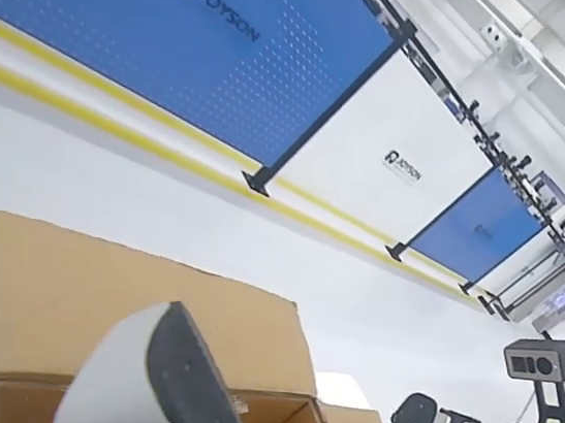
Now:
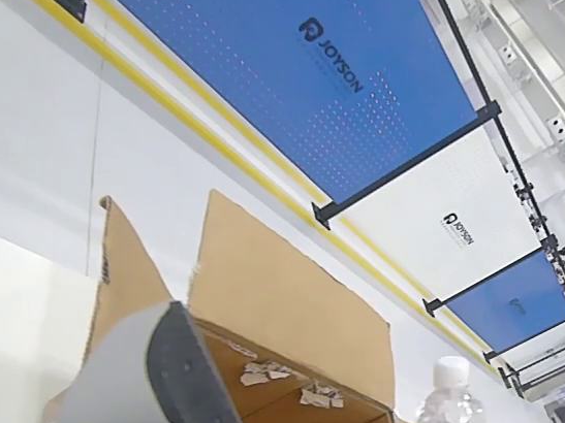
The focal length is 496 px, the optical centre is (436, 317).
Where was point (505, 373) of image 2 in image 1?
[486, 301]
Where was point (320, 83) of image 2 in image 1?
[214, 40]
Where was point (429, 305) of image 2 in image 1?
[393, 251]
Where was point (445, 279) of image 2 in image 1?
[404, 219]
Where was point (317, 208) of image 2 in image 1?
[249, 177]
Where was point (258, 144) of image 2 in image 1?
[169, 122]
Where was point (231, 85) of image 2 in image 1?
[118, 63]
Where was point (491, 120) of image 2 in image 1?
[407, 42]
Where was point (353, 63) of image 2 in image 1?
[244, 10]
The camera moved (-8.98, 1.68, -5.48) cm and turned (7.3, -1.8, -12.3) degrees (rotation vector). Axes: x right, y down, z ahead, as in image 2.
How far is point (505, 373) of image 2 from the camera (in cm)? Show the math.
Match in image 1: (486, 301)
Lens distortion: small
Without the rotation = (486, 301) rotated by (-7.3, 1.8, 12.3) degrees = (497, 377)
Disparity in x = 497 - 505 = -8 px, too small to triangulate
Depth by eye ≈ 558.9 cm
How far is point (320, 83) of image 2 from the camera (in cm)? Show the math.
Match in image 1: (214, 40)
Lens distortion: too large to triangulate
Depth by eye ≈ 217.4 cm
